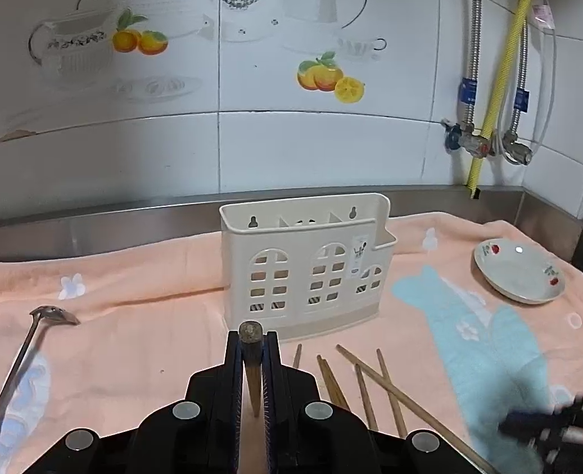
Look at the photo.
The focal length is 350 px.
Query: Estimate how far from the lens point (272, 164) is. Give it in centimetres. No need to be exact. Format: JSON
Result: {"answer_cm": 46}
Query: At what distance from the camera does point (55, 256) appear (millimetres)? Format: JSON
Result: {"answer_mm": 378}
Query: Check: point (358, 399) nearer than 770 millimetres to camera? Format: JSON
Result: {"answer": true}
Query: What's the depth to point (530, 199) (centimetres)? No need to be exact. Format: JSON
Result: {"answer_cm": 62}
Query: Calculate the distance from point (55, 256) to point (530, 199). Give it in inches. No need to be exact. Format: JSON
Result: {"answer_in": 34}
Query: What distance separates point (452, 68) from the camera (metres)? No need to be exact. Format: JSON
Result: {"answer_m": 0.47}
